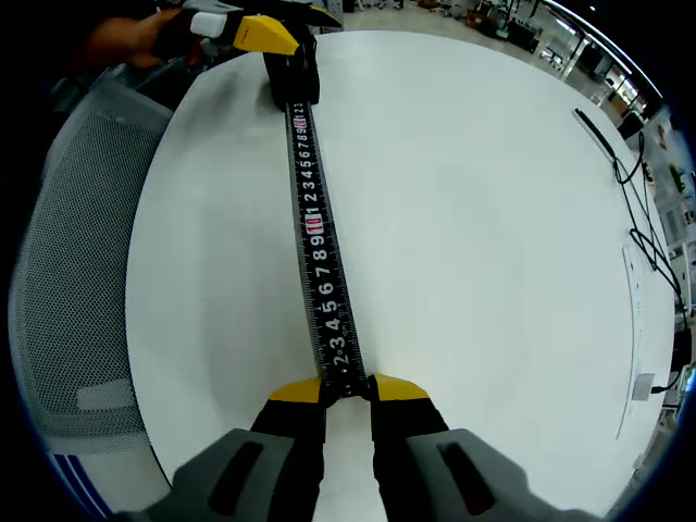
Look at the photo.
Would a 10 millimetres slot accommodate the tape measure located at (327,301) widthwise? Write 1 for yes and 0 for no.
0
